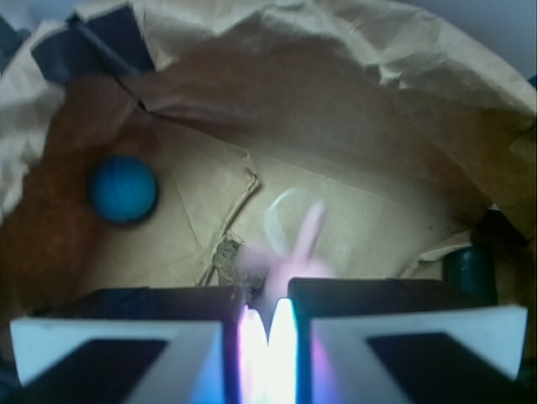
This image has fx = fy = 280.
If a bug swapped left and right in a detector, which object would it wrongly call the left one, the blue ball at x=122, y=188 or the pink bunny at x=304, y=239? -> the pink bunny
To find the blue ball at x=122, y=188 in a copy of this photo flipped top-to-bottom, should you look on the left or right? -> left
